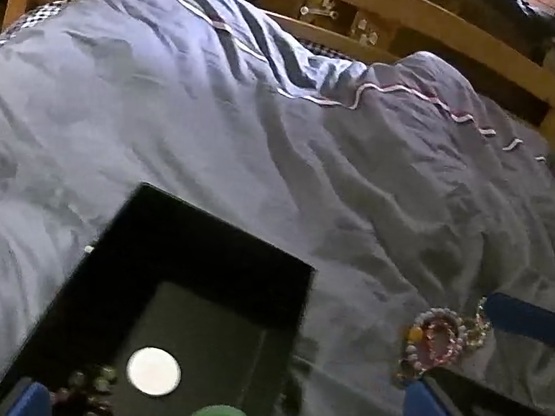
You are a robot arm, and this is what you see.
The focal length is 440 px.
**To fix the centring error on the black box at (191, 246), should the camera be rotated left or right?**
left

**If the white disc slid sideways at a constant speed, which way, right or left, would get it out of the photo sooner?**
left

